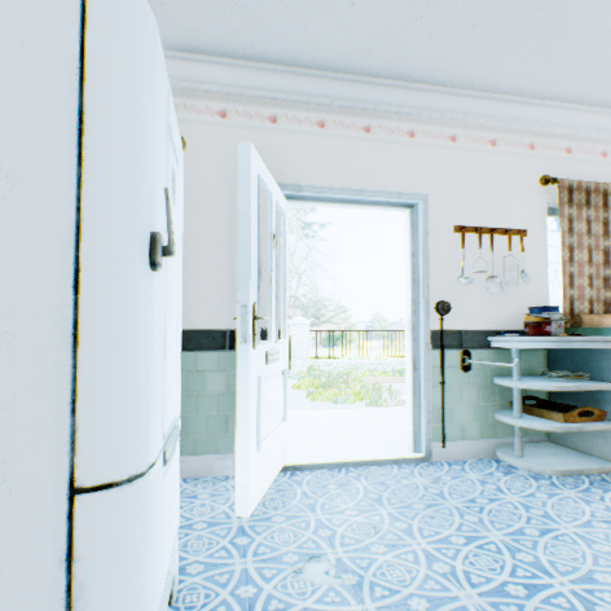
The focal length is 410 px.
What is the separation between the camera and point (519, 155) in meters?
3.87

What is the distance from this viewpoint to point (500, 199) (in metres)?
3.80

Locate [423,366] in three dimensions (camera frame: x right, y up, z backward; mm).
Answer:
(1011, -528, -3512)

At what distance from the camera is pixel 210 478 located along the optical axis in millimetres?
3072

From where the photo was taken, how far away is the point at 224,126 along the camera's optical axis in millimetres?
3351

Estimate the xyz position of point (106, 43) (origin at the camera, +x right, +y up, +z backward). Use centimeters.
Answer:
(-47, 62, -101)

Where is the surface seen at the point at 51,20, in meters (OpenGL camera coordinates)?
(-0.58, 0.65, -0.98)

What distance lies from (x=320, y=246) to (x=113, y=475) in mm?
73882

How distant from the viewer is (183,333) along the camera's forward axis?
316 cm

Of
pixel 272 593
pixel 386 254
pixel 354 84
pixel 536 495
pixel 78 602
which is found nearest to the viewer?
pixel 78 602

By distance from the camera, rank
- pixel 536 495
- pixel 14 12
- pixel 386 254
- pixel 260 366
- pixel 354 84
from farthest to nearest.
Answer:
pixel 386 254, pixel 354 84, pixel 536 495, pixel 260 366, pixel 14 12

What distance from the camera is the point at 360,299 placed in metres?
74.9

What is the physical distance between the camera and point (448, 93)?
3643mm

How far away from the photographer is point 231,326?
324cm

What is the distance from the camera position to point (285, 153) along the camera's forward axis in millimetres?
3432

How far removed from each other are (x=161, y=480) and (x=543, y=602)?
158 cm

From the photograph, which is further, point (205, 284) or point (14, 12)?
point (205, 284)

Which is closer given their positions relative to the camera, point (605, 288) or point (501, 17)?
point (501, 17)

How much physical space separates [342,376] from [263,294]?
401 inches

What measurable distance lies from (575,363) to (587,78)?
2.37 meters

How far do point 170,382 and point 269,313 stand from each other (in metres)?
1.39

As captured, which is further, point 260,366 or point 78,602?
point 260,366

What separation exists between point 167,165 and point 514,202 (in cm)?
346
